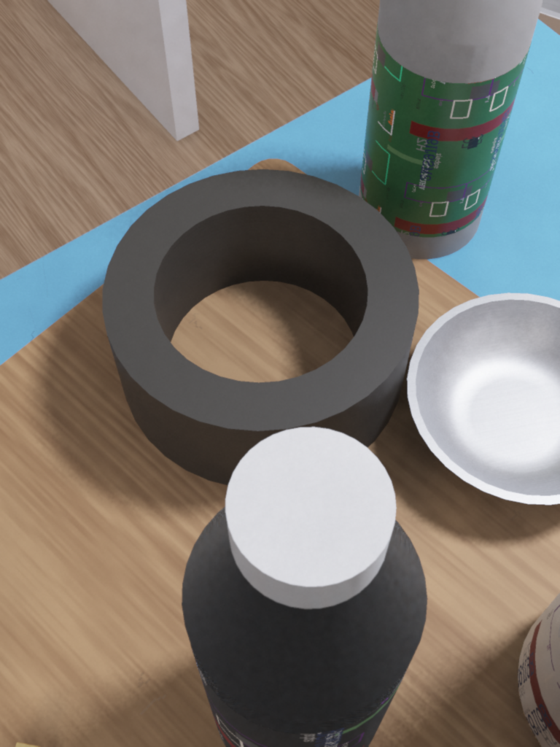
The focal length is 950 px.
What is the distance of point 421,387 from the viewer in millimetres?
352

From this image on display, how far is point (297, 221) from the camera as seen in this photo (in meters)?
0.360

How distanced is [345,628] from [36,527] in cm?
19.0

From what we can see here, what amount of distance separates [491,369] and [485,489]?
6.4 centimetres

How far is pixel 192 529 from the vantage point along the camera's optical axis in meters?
0.343

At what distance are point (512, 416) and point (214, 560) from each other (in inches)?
7.73

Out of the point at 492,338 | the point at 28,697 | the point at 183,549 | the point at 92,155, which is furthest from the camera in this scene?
the point at 92,155

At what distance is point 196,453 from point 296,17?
168.5 cm

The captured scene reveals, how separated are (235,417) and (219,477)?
0.043m

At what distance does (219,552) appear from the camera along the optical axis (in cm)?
19.3

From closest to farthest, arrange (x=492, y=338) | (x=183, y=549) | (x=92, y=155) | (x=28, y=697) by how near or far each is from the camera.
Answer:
(x=28, y=697) < (x=183, y=549) < (x=492, y=338) < (x=92, y=155)

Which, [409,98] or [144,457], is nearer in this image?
[409,98]

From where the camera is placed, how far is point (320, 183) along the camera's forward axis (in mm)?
362

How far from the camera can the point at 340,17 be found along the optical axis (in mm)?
1857

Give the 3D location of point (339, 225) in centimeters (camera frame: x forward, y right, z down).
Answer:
(35.2, 2.2, -5.5)

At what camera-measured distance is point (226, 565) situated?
188mm

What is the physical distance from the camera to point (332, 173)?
0.428m

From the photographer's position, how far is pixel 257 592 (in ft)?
0.589

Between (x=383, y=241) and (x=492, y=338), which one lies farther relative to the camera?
(x=492, y=338)

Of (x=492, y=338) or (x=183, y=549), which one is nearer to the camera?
(x=183, y=549)

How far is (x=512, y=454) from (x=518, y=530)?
0.094 ft

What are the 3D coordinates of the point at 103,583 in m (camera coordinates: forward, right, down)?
(0.333, -0.062, 0.073)

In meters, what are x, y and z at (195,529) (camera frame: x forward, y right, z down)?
(0.343, -0.031, 0.056)
